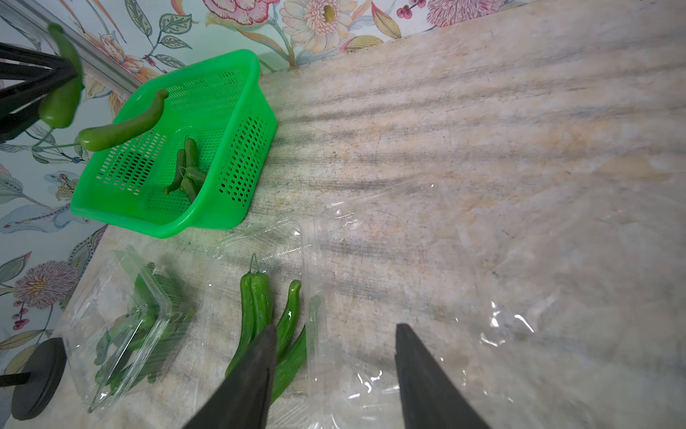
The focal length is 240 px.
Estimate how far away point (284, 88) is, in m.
0.44
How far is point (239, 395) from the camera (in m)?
0.06
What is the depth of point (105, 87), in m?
0.56
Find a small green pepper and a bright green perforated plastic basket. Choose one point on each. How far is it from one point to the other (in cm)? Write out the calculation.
Small green pepper: at (287, 324), depth ≈ 25.1 cm
Bright green perforated plastic basket: at (218, 111), depth ≈ 45.2 cm
Offset across the image ≈ 32.8 cm
Depth offset = 45.2 − 25.1 = 20.1 cm
Distance = √(offset across the image² + depth offset²) = √(32.8² + 20.1²) = 38.5 cm
